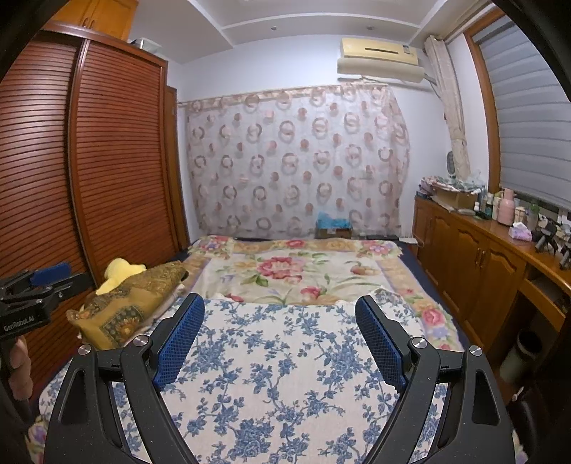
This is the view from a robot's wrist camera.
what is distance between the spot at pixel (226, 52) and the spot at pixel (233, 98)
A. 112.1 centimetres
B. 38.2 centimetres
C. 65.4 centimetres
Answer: C.
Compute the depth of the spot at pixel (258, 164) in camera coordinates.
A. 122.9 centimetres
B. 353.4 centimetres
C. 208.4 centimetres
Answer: C.
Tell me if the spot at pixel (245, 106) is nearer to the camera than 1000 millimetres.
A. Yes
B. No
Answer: B.
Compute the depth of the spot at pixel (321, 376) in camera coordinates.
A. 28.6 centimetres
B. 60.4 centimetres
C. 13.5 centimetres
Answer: A.
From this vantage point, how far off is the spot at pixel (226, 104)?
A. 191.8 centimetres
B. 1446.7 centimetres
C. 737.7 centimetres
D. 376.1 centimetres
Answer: A.
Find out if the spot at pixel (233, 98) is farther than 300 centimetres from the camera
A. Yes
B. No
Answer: B.
